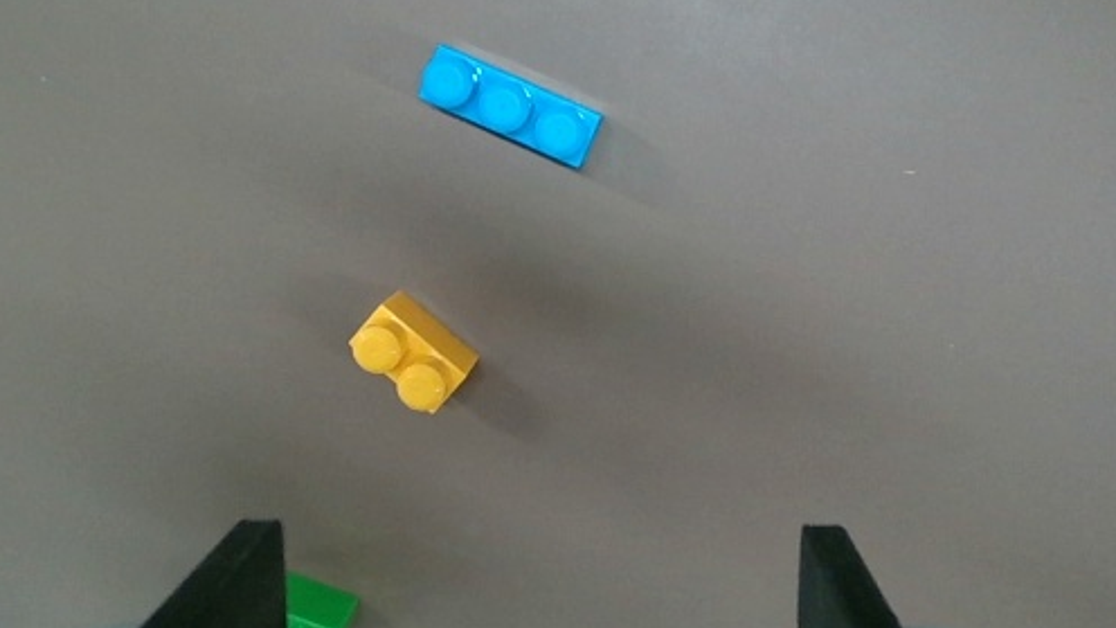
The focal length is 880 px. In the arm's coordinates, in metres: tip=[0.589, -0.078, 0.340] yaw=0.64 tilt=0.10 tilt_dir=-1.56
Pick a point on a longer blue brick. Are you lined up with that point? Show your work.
Longer blue brick: at (514, 106)
Spot straight below the gripper: (619, 218)
Error right in the image ≈ -0.051 m
Error up in the image ≈ 0.068 m
Image right, in the arm's axes = (cos(yaw), sin(yaw)) = (cos(0.64), sin(0.64)) = (0.802, 0.597)
Image up, in the arm's axes = (-sin(yaw), cos(yaw)) = (-0.597, 0.802)
Move = error right × image right + error up × image up = -0.051 × (0.802, 0.597) + 0.068 × (-0.597, 0.802) = (-0.081, 0.024) m
Goal = tip + move = (0.589, -0.078) + (-0.081, 0.024) = (0.508, -0.054) m
Length of the move = √((-0.081)² + 0.024²) = 0.084 m
Lined up (within 0.02 m)? 0.084 ≥ 0.02, so no
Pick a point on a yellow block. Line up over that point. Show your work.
Yellow block: at (415, 356)
Spot straight below the gripper: (619, 218)
Error right in the image ≈ -0.112 m
Error up in the image ≈ -0.069 m
Image right, in the arm's axes = (cos(yaw), sin(yaw)) = (cos(0.64), sin(0.64)) = (0.802, 0.597)
Image up, in the arm's axes = (-sin(yaw), cos(yaw)) = (-0.597, 0.802)
Move = error right × image right + error up × image up = -0.112 × (0.802, 0.597) + (-0.069) × (-0.597, 0.802) = (-0.049, -0.122) m
Goal = tip + move = (0.589, -0.078) + (-0.049, -0.122) = (0.540, -0.200) m
Length of the move = √((-0.049)² + (-0.122)²) = 0.131 m
Lined up already (within 0.02 m)? 0.131 ≥ 0.02, so no
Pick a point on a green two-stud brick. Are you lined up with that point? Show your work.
Green two-stud brick: at (318, 626)
Spot straight below the gripper: (619, 218)
Error right in the image ≈ -0.182 m
Error up in the image ≈ -0.239 m
Image right, in the arm's axes = (cos(yaw), sin(yaw)) = (cos(0.64), sin(0.64)) = (0.802, 0.597)
Image up, in the arm's axes = (-sin(yaw), cos(yaw)) = (-0.597, 0.802)
Move = error right × image right + error up × image up = -0.182 × (0.802, 0.597) + (-0.239) × (-0.597, 0.802) = (-0.003, -0.300) m
Goal = tip + move = (0.589, -0.078) + (-0.003, -0.300) = (0.586, -0.378) m
Length of the move = √((-0.003)² + (-0.300)²) = 0.300 m
Lined up (within 0.02 m)? 0.300 ≥ 0.02, so no
